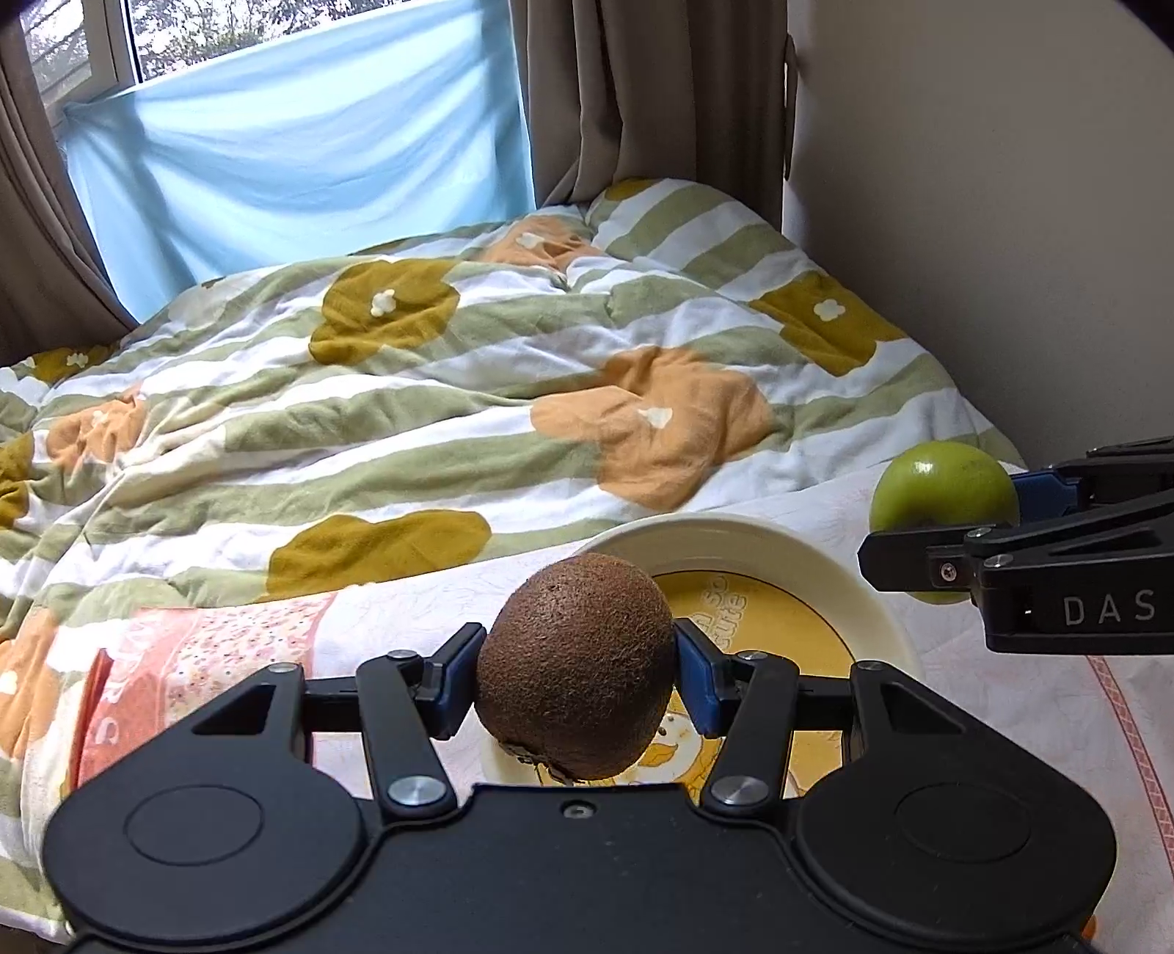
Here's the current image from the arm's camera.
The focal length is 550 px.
Measured from the camera, the yellow-centred plate is 281 millimeters away.
The span of the kiwi from edge to edge is 48 millimeters.
